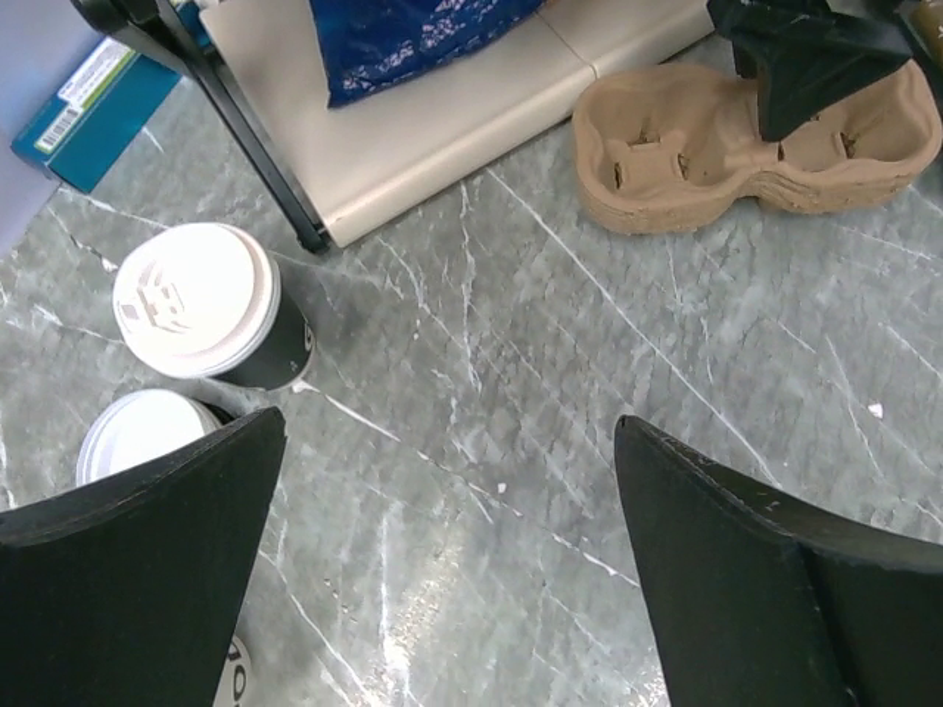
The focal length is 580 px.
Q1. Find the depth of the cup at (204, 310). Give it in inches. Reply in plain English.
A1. The camera sees the cup at (204, 310) at a depth of 12.0 in.

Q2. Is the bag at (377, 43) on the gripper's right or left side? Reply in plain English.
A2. To grasp the bag at (377, 43), the jaws have to slide left.

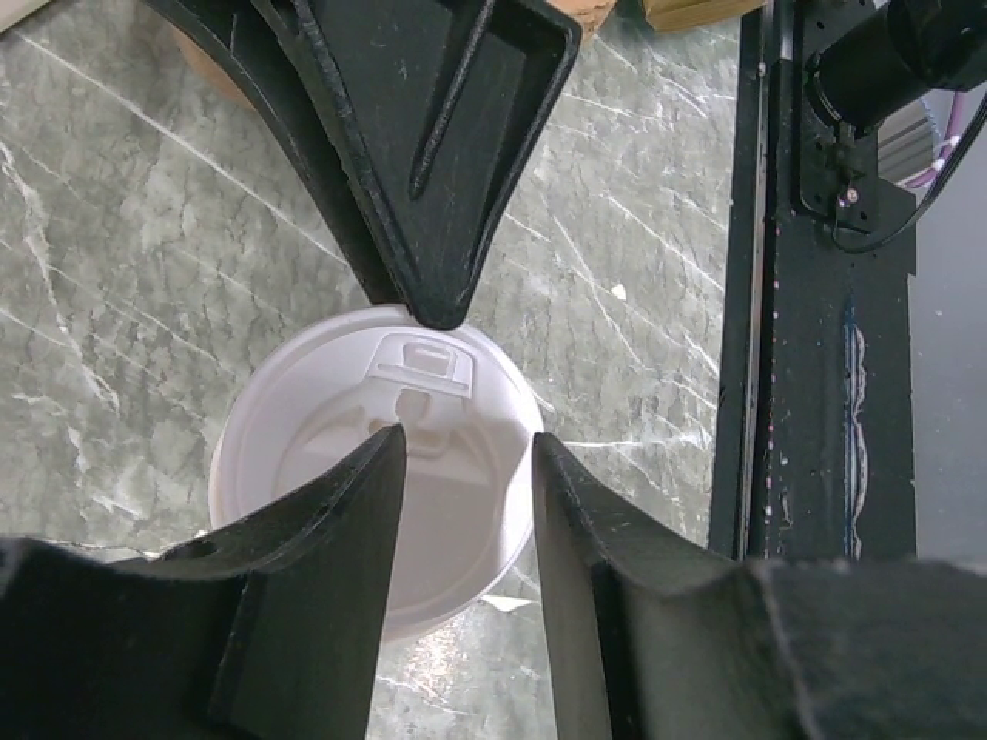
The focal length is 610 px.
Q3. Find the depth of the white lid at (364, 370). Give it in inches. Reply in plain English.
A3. The camera sees the white lid at (364, 370) at a depth of 6.3 in.

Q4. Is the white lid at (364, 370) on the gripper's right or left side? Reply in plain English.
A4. To grasp the white lid at (364, 370), the jaws have to slide left.

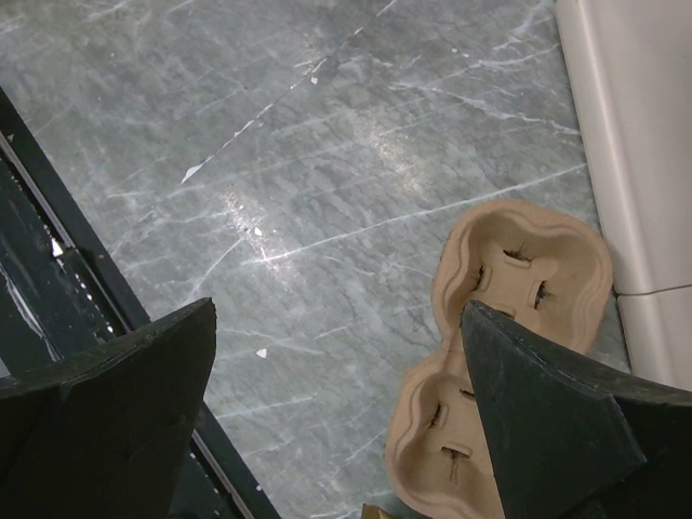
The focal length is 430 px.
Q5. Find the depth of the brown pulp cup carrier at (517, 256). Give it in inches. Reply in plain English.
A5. The camera sees the brown pulp cup carrier at (517, 256) at a depth of 12.3 in.

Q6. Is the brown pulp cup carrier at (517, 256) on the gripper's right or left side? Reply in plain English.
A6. To grasp the brown pulp cup carrier at (517, 256), the jaws have to slide right.

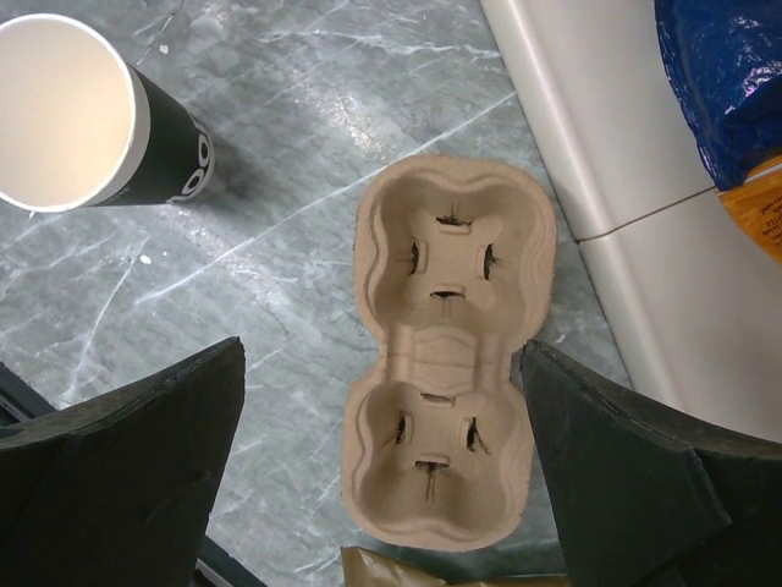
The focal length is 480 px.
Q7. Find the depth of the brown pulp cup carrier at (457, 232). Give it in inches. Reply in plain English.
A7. The camera sees the brown pulp cup carrier at (457, 232) at a depth of 11.4 in.

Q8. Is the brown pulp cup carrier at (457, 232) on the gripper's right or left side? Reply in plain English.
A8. To grasp the brown pulp cup carrier at (457, 232), the jaws have to slide right.

